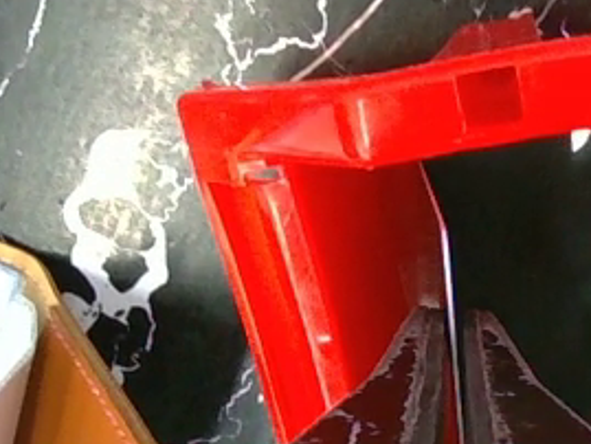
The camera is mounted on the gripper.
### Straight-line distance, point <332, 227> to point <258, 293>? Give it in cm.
Approximately 2.0 centimetres.

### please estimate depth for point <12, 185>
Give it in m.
0.202 metres.

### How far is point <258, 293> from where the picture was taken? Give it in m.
About 0.158 metres from the camera.

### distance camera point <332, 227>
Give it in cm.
It's 14.8 centimetres away.

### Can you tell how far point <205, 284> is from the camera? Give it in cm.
I'd estimate 19.8 centimetres.

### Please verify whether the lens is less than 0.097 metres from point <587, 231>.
Nope.

